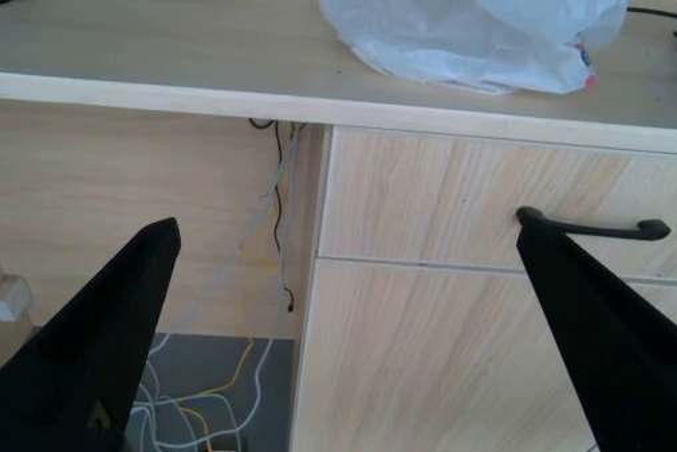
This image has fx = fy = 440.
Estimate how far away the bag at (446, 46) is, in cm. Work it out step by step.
Actual size ≈ 17.7 cm
Opposite edges: (350, 46), (602, 46)
Size in the image = 602 − 350 = 252 px
Depth = focal length × actual size ÷ size in the image = 440 × 17.7 ÷ 252 = 30.9 cm
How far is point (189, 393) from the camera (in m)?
1.143
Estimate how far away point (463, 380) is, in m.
0.532
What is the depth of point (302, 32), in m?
0.398
